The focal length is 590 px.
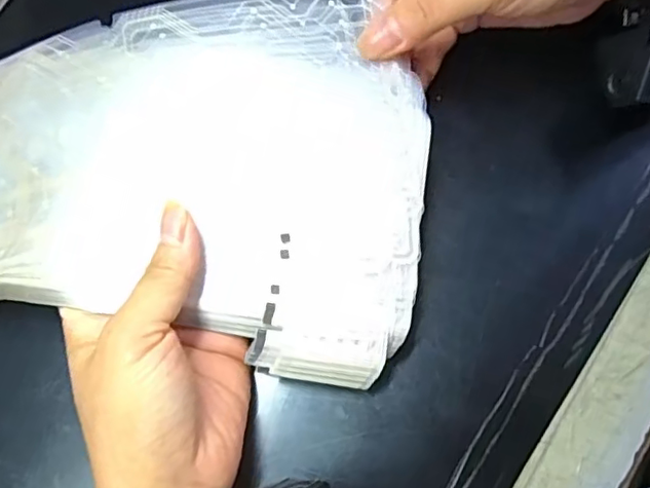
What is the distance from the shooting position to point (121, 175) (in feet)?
0.82

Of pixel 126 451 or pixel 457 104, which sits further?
pixel 457 104

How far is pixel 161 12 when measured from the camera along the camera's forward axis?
0.880 ft

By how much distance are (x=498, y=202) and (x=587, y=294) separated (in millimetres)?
60

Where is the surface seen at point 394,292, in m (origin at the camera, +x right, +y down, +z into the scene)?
(0.030, 0.022, 0.252)

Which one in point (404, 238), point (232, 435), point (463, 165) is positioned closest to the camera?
point (232, 435)

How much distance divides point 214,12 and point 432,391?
189 millimetres

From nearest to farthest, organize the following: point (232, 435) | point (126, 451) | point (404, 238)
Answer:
point (126, 451) → point (232, 435) → point (404, 238)

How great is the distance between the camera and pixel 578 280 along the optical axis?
279 millimetres

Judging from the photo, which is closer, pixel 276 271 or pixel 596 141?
pixel 276 271

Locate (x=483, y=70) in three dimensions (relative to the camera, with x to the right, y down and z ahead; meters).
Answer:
(0.079, -0.084, 0.311)

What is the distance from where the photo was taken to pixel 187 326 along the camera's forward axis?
0.25 meters

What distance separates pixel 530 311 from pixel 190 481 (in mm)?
168

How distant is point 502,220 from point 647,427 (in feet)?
0.38

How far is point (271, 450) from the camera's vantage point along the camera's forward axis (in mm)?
256

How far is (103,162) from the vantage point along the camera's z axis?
0.822 feet

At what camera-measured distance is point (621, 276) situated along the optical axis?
0.916 ft

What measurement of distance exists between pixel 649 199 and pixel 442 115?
10.8 cm

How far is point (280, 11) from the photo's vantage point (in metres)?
0.27

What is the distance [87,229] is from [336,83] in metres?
0.12

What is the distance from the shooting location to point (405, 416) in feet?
0.85

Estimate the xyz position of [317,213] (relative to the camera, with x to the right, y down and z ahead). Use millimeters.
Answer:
(-3, -12, 257)
